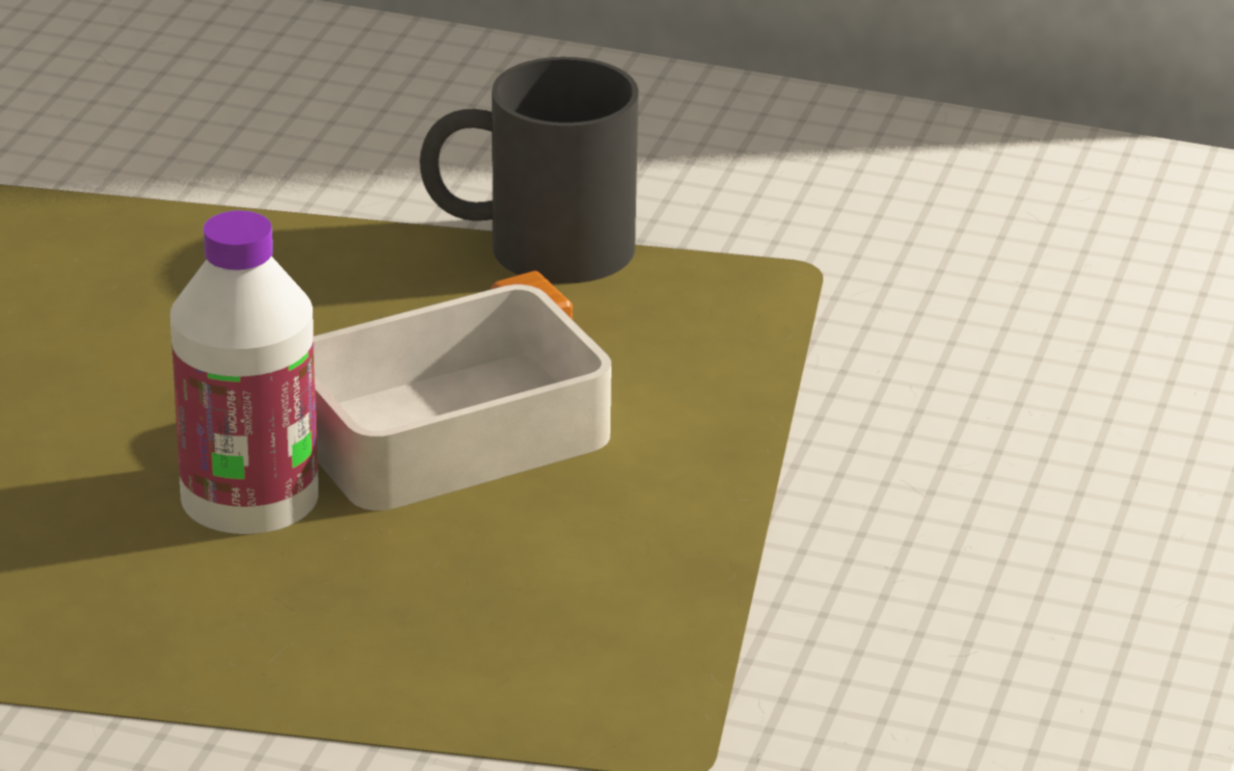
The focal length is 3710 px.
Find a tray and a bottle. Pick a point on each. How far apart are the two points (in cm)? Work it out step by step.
Tray: pixel (457, 396), depth ≈ 178.4 cm
Bottle: pixel (244, 385), depth ≈ 164.6 cm
Offset in the image plane ≈ 8.9 cm
Depth offset = 178.4 - 164.6 = 13.8 cm
Distance = √(offset in the image plane² + depth offset²) = √(8.9² + 13.8²) = 16.4 cm
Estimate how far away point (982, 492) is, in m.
1.728
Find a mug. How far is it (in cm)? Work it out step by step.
Location: (552, 168)
Opposite edges: (419, 167), (636, 171)
Size in pixels = √((636 - 419)² + (171 - 167)²) = 217 px
Physical size ≈ 11.0 cm
Depth = focal length × physical size / size in pixels = 3710 × 11.0 / 217 = 188.1 cm
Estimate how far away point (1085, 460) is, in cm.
175.3
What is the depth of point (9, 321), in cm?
184.1
